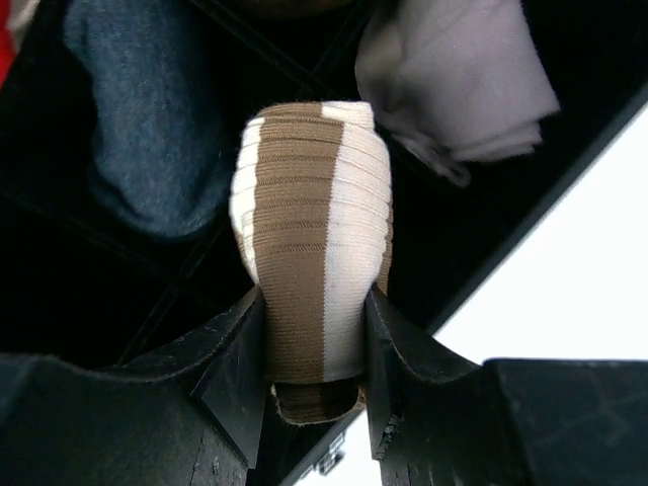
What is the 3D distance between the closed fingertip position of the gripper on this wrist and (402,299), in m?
0.03

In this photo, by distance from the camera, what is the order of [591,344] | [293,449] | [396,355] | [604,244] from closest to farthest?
[396,355]
[293,449]
[604,244]
[591,344]

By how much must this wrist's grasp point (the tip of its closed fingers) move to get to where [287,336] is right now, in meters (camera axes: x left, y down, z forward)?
(0.008, 0.009, -0.034)

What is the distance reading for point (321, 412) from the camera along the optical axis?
119mm

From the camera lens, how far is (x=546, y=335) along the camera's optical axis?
0.769ft

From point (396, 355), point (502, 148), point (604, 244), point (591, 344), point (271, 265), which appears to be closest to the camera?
point (396, 355)

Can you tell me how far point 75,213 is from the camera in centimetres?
13.9

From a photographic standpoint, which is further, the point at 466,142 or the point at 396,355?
the point at 466,142

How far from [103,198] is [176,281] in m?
0.04

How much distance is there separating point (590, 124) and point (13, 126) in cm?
19.0

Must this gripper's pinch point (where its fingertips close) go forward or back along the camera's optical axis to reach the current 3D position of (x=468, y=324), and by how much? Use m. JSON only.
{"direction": "forward", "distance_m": 0.079}

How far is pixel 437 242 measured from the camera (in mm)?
154

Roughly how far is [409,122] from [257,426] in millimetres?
122

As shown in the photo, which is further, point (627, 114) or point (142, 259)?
point (142, 259)

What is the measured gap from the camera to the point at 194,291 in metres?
0.15

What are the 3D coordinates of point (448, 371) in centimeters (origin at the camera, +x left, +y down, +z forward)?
(-2.0, 2.3, 7.0)

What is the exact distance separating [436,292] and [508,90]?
0.07m

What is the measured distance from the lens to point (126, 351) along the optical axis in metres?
0.17

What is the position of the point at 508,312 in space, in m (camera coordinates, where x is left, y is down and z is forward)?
(-0.101, 0.041, 0.227)

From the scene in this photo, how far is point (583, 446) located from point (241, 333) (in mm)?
75

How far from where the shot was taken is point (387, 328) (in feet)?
0.32

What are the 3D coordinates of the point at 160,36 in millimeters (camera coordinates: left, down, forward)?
(57, -67, 130)

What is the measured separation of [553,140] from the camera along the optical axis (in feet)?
0.44

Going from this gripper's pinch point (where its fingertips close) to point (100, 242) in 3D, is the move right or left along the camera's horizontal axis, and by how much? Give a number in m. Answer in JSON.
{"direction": "left", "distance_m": 0.077}

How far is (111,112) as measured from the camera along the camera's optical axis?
0.14m
